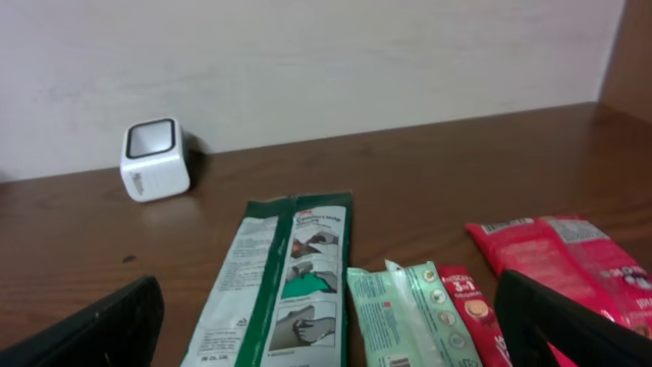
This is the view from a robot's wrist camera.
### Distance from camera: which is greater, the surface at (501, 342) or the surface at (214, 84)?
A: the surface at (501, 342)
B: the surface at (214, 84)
B

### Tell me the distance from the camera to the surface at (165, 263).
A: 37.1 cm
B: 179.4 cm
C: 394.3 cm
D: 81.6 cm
A

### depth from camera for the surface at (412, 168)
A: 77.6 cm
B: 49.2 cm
B

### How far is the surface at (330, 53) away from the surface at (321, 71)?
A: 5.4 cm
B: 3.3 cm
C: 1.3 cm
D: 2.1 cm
B

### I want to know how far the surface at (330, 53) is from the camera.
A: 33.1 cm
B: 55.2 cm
B

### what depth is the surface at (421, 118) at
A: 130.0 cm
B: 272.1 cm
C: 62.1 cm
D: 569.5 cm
C

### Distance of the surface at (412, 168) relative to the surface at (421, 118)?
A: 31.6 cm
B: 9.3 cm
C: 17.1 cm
C

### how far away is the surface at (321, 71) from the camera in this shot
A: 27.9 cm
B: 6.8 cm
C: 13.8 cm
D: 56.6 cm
D

